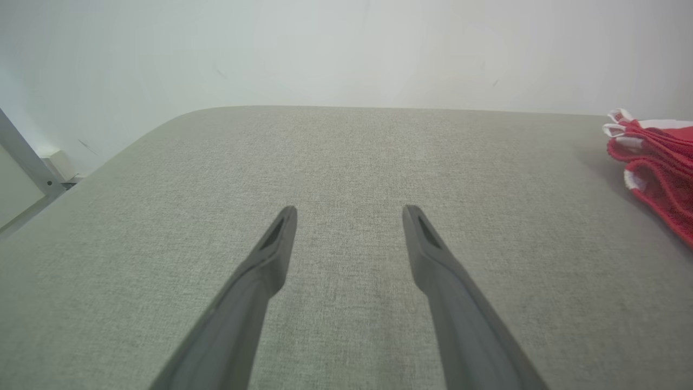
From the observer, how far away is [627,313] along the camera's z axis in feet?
0.51

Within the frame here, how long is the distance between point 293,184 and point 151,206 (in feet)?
0.43

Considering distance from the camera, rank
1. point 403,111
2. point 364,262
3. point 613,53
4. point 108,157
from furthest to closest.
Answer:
point 108,157 → point 613,53 → point 403,111 → point 364,262

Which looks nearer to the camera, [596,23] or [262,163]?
[262,163]

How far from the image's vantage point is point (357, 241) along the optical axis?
196mm

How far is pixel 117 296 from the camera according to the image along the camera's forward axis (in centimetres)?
17.2

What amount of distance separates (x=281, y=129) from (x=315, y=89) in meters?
0.29

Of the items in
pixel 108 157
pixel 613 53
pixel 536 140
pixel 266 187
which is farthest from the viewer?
pixel 108 157

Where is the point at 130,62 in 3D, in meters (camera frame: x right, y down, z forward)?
(-0.490, -0.328, 0.570)

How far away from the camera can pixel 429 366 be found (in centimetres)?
14.0

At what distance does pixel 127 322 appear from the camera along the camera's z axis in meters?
0.16

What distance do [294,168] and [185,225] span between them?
4.33 inches

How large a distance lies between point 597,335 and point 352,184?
19.7 centimetres

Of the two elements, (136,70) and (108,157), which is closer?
(136,70)

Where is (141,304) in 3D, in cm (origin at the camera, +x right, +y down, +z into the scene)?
(-13.5, 6.4, 16.8)

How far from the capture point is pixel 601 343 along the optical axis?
0.14m

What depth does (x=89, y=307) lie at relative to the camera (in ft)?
0.55

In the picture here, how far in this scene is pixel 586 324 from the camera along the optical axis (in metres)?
0.15

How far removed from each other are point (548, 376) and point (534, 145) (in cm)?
25.4

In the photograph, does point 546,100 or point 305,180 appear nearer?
point 305,180

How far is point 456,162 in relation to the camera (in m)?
0.27

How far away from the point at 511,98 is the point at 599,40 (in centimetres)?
18.1

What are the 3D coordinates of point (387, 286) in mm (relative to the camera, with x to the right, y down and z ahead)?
(26, 52, 171)
